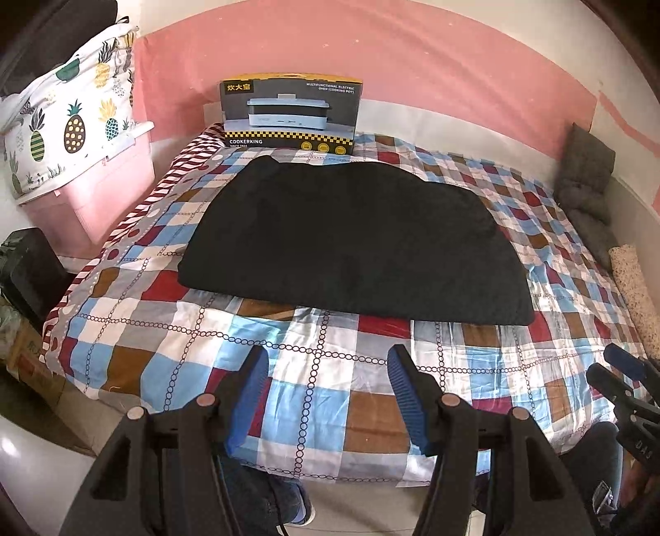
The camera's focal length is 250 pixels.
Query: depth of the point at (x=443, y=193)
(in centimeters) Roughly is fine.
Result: 43 centimeters
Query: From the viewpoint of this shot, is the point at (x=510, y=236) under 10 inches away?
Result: no
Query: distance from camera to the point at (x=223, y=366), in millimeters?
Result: 256 millimeters
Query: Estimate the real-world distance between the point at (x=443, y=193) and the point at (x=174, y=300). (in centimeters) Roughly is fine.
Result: 49 centimeters
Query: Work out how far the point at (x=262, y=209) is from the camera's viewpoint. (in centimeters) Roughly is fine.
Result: 35 centimeters
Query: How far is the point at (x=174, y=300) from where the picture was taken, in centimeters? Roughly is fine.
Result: 31 centimeters
